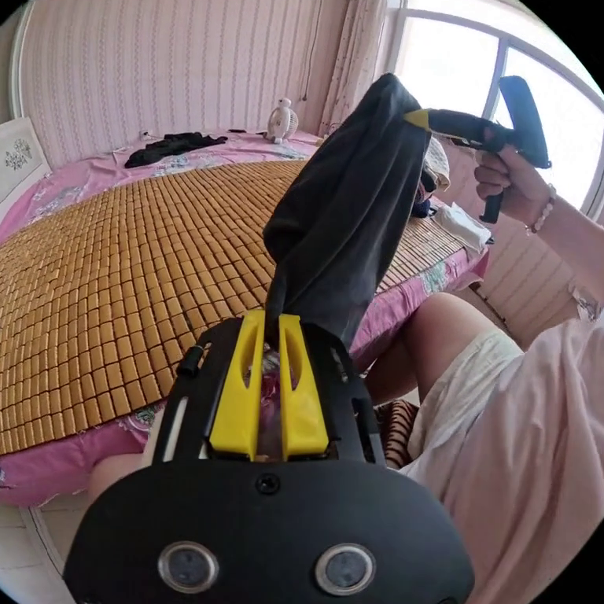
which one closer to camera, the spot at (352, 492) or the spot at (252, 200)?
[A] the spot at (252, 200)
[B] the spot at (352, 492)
[B]
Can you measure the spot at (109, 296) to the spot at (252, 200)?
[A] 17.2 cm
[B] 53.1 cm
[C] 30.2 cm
[B]
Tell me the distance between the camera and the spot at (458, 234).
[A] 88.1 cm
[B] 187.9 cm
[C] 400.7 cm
[A]
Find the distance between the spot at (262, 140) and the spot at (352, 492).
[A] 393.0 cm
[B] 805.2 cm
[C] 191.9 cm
[C]
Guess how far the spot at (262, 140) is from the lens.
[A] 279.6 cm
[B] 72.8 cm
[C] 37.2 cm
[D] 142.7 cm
[D]
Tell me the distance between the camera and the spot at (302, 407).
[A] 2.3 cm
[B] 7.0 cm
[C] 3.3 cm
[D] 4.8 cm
[B]
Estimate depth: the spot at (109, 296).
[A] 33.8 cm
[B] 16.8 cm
[A]
